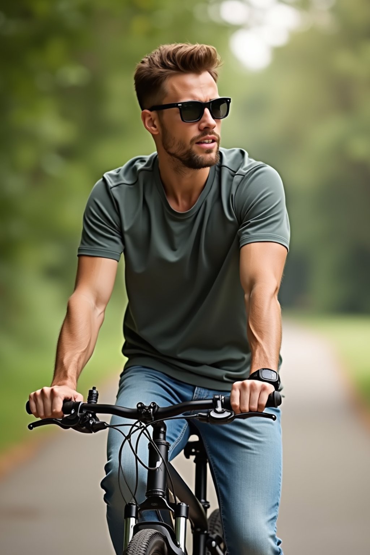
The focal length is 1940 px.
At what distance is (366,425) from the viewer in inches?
822

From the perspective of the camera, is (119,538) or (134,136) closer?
(119,538)

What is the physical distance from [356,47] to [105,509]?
115 ft

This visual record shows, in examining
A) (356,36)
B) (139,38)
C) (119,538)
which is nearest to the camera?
(119,538)

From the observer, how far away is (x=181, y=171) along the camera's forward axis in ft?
24.6

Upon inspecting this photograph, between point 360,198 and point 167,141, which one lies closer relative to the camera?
point 167,141

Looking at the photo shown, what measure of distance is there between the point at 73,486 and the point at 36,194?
15404 millimetres

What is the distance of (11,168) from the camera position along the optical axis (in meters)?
25.7

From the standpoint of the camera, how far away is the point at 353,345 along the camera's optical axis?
4137cm

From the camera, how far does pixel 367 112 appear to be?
45.6 meters

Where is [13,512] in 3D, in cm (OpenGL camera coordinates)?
(-117, -161, -1322)

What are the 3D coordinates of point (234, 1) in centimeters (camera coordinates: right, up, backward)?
(110, 614, -4316)

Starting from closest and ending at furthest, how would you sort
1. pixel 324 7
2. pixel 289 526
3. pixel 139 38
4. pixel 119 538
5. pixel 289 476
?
pixel 119 538, pixel 289 526, pixel 289 476, pixel 139 38, pixel 324 7

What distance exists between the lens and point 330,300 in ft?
249

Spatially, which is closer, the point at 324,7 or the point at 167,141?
the point at 167,141

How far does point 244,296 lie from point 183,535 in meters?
1.54

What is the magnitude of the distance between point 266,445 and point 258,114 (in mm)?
71727

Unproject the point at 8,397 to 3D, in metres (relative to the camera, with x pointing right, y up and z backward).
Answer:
(-2.09, -1.43, -22.97)

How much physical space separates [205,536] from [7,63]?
46.8 ft

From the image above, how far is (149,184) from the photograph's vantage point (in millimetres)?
7777

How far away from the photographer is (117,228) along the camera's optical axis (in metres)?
7.60

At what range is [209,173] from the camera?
764 cm

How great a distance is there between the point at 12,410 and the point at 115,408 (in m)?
15.7
